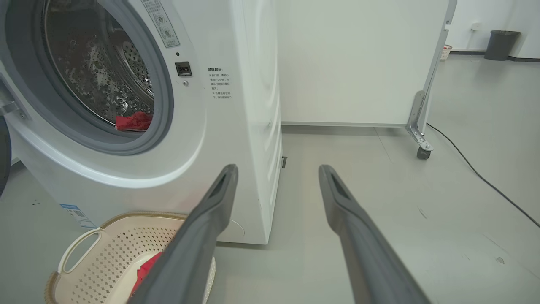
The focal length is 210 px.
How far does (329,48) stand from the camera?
30.16 inches

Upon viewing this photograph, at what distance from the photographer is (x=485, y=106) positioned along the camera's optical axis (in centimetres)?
114.6

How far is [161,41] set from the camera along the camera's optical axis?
283 mm

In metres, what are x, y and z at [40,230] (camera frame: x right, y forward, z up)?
(-0.726, 0.621, -0.255)

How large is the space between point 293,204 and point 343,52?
57.9 centimetres

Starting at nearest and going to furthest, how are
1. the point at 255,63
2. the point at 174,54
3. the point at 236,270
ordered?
the point at 174,54 → the point at 255,63 → the point at 236,270

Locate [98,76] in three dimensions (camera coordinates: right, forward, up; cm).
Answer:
(-47.7, 56.9, 20.7)

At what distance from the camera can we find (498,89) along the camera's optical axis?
1349mm

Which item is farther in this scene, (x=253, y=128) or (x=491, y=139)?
(x=491, y=139)

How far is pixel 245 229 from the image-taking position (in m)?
0.485

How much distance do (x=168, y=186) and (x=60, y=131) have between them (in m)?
0.240

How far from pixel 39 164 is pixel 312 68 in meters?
0.860

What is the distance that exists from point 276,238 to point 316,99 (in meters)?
0.597

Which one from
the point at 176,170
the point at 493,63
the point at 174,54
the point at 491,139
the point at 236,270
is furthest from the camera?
the point at 493,63

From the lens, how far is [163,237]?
506 millimetres

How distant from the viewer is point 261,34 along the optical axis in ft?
1.291

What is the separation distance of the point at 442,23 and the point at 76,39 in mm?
1072

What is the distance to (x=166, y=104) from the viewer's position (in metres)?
0.336

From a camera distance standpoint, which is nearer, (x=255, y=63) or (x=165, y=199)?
(x=255, y=63)

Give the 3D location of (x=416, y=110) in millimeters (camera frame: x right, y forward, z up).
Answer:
(610, 849, 164)

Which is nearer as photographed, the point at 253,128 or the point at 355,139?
the point at 253,128

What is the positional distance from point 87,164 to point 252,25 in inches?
17.85

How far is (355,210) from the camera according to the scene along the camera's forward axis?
0.077m
